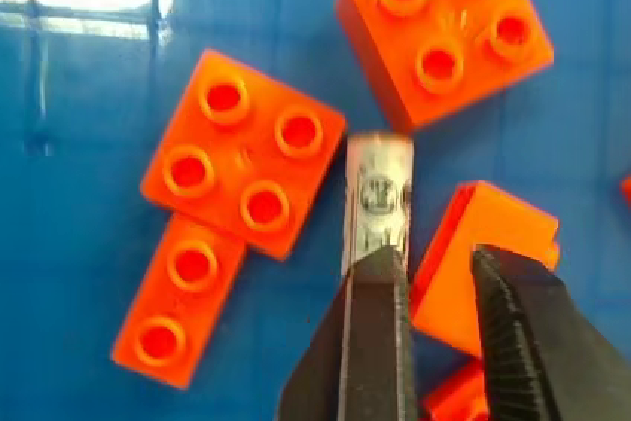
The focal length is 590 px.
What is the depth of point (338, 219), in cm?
13.5
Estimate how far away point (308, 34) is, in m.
0.133
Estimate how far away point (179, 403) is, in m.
0.133
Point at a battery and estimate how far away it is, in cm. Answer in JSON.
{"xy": [375, 194], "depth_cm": 12.5}
